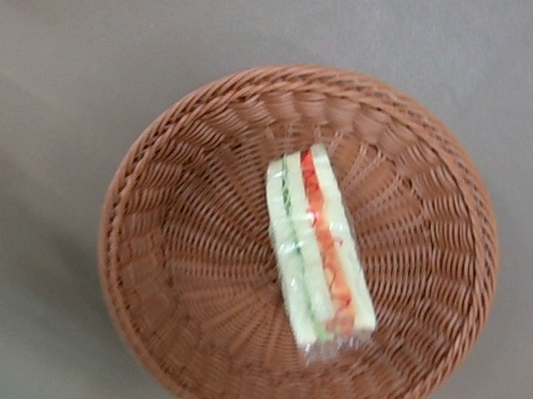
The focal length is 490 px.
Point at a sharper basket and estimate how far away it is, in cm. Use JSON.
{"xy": [179, 297], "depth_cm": 42.1}
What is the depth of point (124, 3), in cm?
35.3
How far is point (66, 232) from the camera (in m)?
0.43
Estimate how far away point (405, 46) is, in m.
0.34
